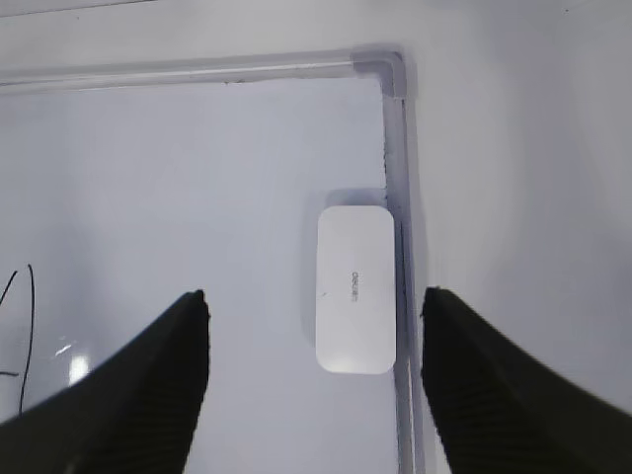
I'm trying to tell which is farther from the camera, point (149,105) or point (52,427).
Point (149,105)
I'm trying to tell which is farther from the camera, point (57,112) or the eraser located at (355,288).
Point (57,112)
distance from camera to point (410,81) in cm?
44 centimeters
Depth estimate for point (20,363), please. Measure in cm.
43 centimeters
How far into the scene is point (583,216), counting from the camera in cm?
40 centimeters
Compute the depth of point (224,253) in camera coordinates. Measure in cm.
42 centimeters
